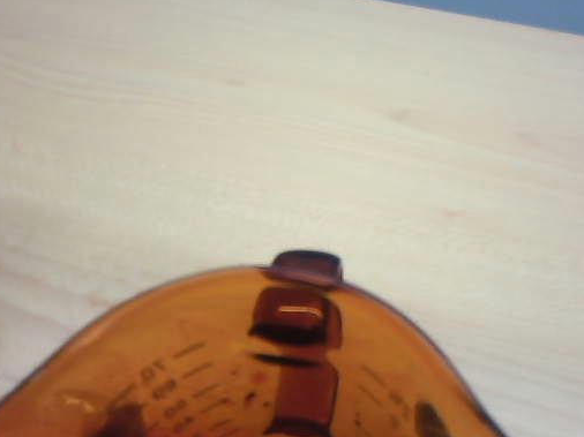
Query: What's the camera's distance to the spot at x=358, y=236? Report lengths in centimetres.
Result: 20.1 centimetres.
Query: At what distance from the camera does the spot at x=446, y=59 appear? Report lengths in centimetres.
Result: 34.9 centimetres.
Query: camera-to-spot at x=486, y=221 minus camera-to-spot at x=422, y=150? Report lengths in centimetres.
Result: -4.1 centimetres.
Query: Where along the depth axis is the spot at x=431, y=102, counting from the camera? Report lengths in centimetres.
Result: 29.7 centimetres.
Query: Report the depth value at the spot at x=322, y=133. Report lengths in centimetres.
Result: 26.0 centimetres.
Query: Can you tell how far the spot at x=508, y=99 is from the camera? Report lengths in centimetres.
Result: 30.9 centimetres.
